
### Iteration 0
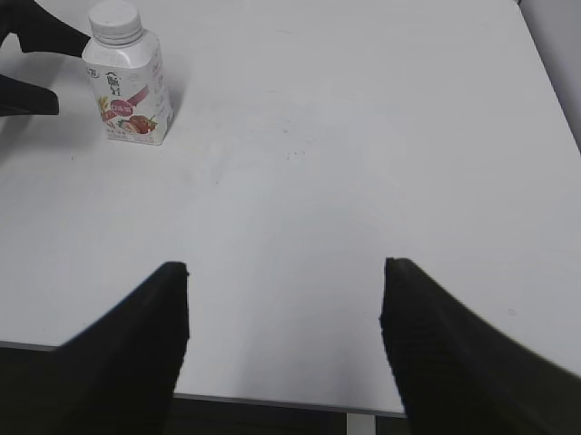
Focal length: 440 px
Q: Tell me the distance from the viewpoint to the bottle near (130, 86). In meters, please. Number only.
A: 0.390
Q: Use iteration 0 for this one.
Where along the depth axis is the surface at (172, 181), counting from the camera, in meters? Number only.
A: 0.433
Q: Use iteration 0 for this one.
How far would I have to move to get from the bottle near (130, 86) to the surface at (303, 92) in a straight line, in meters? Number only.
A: 0.204

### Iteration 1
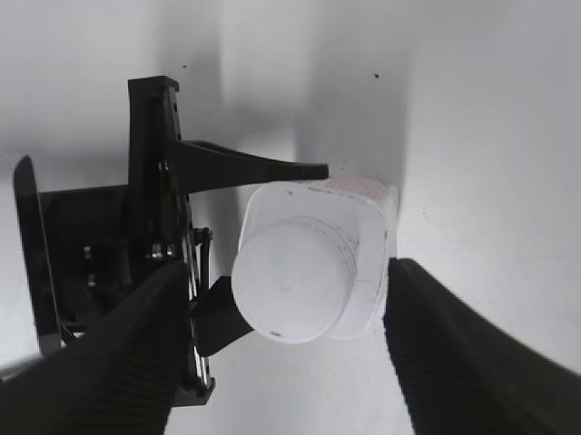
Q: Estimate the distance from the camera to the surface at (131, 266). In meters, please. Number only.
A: 0.185
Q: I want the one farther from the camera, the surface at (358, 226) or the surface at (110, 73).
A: surface at (110, 73)

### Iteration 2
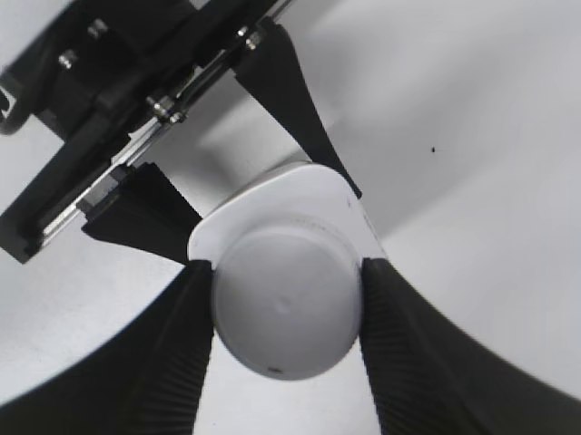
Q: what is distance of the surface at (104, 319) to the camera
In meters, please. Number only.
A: 0.252
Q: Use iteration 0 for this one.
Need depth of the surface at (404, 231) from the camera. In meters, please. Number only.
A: 0.418
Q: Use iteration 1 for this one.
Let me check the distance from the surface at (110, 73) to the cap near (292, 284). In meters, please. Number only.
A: 0.221
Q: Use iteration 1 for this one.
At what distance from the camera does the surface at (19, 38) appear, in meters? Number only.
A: 0.308
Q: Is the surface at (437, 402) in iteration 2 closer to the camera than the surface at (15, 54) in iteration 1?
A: yes
